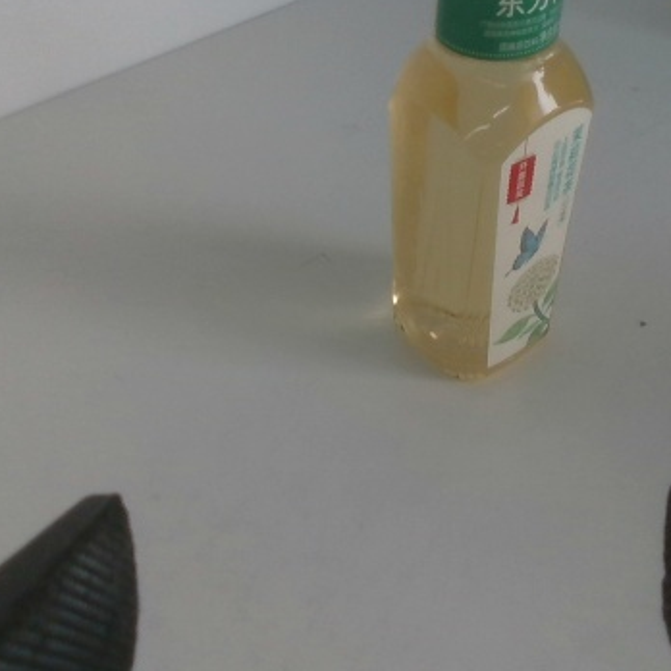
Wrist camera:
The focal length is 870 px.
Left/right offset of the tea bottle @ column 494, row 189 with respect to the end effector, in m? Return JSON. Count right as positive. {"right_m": 0.036}
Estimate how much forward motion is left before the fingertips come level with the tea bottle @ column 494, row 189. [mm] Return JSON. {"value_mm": 197}
